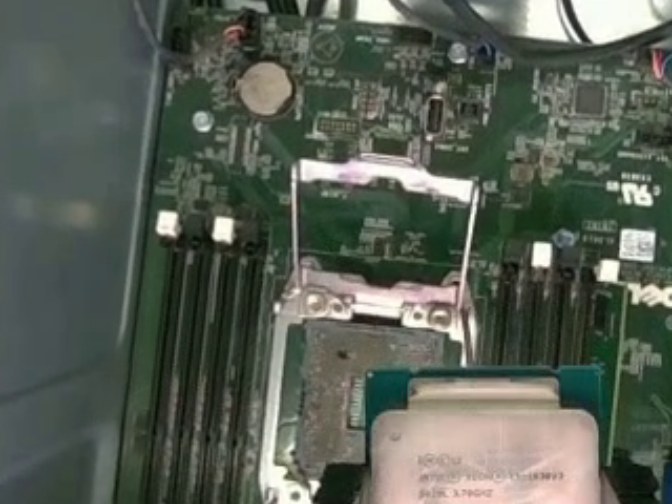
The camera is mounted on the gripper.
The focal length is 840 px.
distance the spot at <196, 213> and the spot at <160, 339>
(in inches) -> around 2.0 inches
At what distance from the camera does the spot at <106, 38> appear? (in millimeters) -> around 275 millimeters
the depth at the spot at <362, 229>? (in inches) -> around 12.5 inches
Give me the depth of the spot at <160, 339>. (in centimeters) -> around 32.3 centimeters
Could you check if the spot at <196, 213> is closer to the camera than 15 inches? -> yes
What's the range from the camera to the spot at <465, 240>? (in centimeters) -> around 31.1 centimeters
